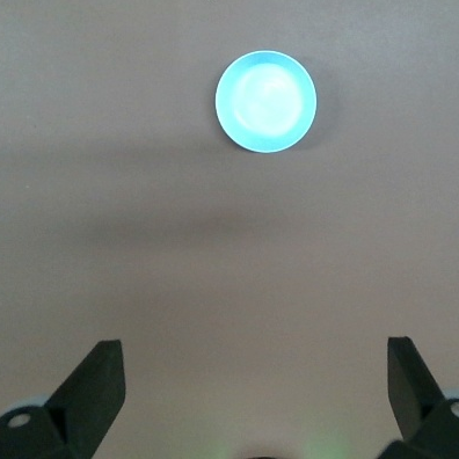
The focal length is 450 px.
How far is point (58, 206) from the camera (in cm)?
59.7
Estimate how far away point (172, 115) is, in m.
0.571
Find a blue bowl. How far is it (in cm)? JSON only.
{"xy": [266, 101], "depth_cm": 56.1}
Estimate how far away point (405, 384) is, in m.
0.124
